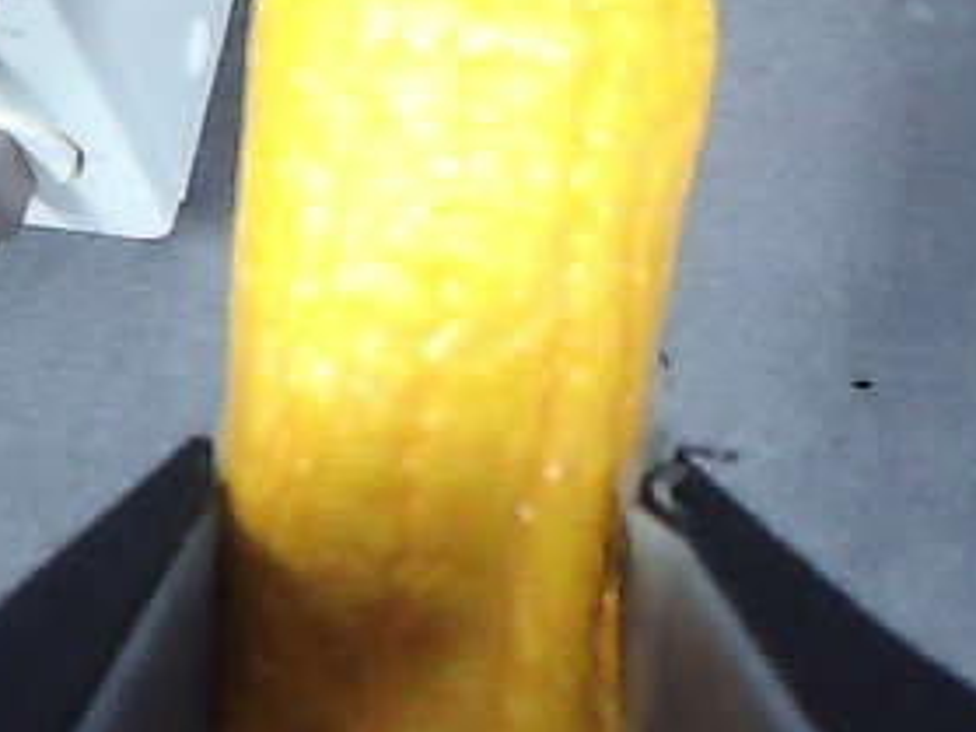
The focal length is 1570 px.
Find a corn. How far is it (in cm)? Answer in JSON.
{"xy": [484, 5], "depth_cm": 10.7}
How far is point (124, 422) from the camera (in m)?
0.432
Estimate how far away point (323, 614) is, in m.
0.111
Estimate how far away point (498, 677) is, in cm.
11.1
